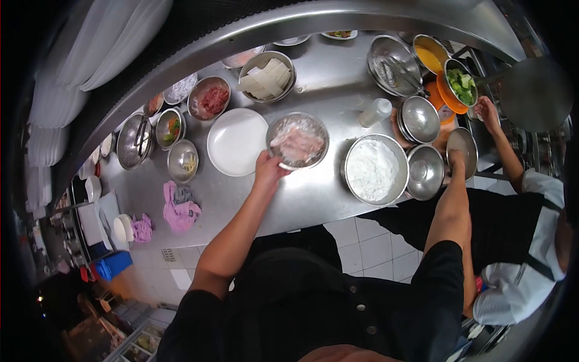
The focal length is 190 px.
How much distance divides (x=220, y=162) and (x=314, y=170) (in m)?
0.33

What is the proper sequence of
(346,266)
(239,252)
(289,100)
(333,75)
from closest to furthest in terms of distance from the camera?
(239,252), (333,75), (289,100), (346,266)

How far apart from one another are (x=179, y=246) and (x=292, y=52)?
969mm

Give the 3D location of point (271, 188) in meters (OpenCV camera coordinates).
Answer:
(-0.063, 0.013, 0.464)

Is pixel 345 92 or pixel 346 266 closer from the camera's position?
pixel 345 92

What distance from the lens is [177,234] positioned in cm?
67.3

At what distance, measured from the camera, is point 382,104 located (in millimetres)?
410

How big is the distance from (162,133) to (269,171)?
54.0cm

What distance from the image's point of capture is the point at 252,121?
1.876ft

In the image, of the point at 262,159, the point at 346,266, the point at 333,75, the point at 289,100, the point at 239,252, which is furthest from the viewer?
the point at 346,266

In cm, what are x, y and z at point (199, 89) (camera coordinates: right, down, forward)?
(-36.0, -34.9, 55.5)

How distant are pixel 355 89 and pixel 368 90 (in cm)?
5.2

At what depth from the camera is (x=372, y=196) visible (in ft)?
1.73

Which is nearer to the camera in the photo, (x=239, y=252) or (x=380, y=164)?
(x=239, y=252)

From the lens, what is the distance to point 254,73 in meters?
0.50

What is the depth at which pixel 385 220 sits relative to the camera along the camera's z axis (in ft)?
3.96

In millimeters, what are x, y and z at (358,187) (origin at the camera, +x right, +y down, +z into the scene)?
(193, 13, 555)

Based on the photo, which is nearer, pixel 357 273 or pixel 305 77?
pixel 305 77

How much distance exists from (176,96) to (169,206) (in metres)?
0.45

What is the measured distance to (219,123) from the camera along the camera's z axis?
56.6 cm

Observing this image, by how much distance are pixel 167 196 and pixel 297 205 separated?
1.728 feet

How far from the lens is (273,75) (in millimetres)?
502

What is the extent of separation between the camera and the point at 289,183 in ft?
2.06
